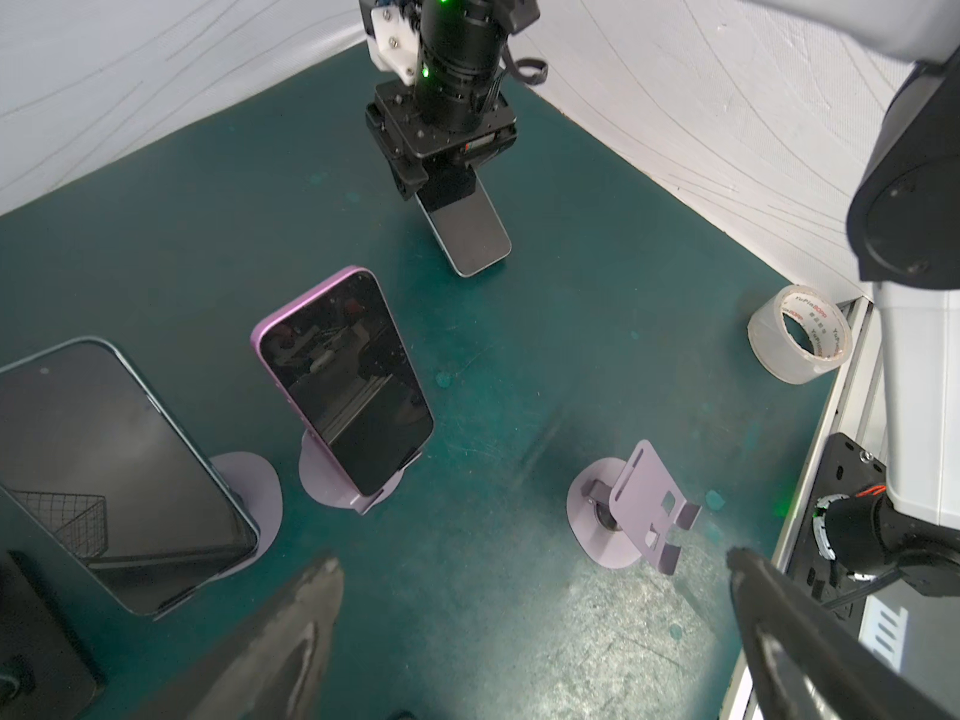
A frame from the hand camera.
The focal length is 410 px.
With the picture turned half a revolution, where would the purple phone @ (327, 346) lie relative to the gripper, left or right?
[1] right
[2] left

1

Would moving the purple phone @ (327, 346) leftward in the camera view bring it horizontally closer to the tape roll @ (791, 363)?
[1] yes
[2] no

2

